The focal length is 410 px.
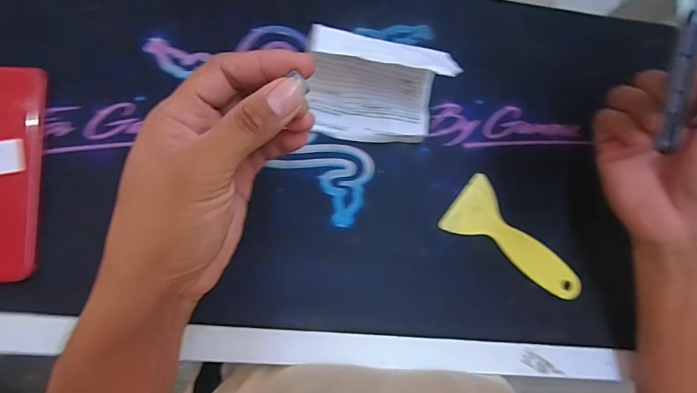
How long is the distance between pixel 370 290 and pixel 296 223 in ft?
0.256

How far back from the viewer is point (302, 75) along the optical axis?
21.1 cm

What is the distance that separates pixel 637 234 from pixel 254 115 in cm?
28.3

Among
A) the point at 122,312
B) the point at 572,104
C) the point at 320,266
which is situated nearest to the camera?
the point at 122,312

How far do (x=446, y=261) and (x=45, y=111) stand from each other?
1.068ft

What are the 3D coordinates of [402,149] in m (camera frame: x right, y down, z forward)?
(0.044, -0.039, 0.340)

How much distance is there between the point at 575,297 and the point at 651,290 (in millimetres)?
54

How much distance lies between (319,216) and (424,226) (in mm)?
85

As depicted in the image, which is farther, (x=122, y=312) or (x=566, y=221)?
(x=566, y=221)

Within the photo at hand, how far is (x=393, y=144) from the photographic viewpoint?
34.0 centimetres

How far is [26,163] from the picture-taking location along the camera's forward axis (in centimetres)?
29.4

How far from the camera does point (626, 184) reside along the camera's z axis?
301 mm

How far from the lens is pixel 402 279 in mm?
327

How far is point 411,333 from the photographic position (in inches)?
12.53

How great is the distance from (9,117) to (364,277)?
0.939 ft

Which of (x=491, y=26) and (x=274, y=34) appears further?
(x=491, y=26)

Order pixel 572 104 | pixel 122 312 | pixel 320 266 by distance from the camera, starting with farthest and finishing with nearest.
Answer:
pixel 572 104 > pixel 320 266 > pixel 122 312

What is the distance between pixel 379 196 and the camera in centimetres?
33.3

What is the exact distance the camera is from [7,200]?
0.293 meters

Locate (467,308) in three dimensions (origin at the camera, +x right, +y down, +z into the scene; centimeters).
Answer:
(9.5, 8.9, 32.9)

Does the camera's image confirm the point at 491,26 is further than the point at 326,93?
Yes

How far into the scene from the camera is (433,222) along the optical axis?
335mm

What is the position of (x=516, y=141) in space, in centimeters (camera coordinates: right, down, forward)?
(14.4, -4.7, 35.3)
